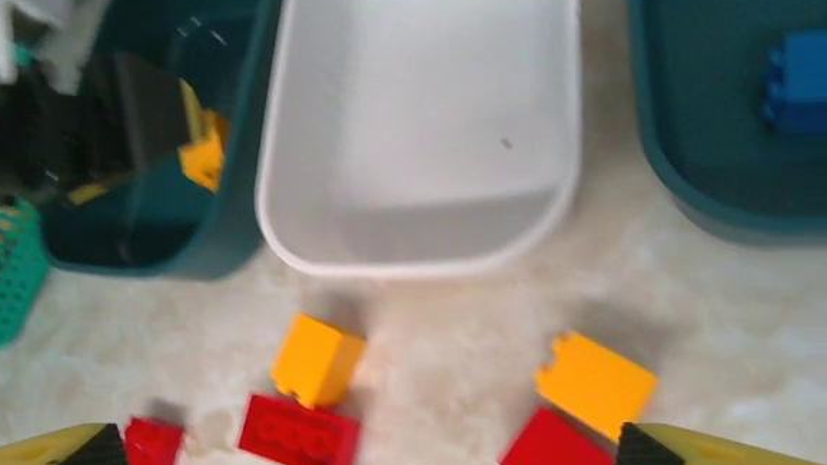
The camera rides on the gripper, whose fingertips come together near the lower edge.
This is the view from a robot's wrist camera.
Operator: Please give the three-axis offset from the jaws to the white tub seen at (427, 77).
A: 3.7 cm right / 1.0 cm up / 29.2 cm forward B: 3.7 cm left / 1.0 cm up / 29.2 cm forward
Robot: A
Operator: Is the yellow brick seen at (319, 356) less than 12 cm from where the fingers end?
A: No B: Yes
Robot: A
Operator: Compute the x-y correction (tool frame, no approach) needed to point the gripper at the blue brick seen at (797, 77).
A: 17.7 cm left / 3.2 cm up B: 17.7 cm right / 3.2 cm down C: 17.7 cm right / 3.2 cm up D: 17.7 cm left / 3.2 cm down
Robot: C
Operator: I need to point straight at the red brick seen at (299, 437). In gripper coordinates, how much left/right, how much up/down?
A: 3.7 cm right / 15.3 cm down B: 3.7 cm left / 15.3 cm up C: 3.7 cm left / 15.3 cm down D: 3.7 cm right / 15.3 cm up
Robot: C
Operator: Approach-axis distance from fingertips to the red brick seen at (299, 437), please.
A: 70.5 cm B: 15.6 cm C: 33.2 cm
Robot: B
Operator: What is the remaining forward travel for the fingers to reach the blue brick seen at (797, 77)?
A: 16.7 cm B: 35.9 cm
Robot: A
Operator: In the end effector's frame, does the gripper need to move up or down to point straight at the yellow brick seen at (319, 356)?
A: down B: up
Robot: A
